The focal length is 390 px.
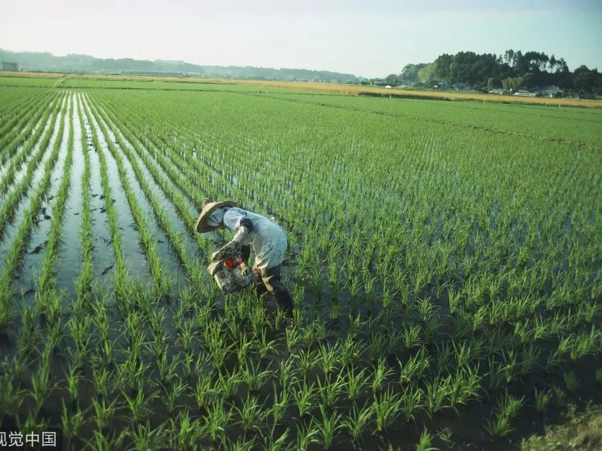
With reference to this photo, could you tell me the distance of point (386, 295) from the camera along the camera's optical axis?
3522mm

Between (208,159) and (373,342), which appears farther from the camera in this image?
(208,159)

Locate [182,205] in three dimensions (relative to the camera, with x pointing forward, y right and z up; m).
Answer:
(5.74, -1.72, 0.29)

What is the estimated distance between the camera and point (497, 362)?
287 cm

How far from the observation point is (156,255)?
4191mm

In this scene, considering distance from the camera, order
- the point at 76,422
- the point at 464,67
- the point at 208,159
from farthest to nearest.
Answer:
the point at 464,67 > the point at 208,159 > the point at 76,422

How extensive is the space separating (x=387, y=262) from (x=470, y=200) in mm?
3103

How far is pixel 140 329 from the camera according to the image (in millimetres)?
3104

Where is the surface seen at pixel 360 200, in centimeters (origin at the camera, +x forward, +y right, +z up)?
(647, 99, 42)

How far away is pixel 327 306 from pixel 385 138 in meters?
10.1

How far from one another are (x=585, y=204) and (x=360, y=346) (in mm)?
5775

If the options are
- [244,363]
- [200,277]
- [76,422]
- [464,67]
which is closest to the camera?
[76,422]

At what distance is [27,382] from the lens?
99.3 inches

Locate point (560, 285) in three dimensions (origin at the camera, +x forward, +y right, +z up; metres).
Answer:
(3.97, 2.65, -0.62)

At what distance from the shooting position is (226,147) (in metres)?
10.2

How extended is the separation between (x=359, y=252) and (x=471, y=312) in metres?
1.35

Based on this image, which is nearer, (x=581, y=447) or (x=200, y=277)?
(x=581, y=447)

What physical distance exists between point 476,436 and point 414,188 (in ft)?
17.2

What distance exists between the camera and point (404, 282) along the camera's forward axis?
3957mm

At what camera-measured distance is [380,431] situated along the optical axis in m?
2.33

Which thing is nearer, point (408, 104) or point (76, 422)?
point (76, 422)

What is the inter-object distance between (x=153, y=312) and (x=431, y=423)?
7.04 feet

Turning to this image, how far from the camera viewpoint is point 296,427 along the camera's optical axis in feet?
7.70
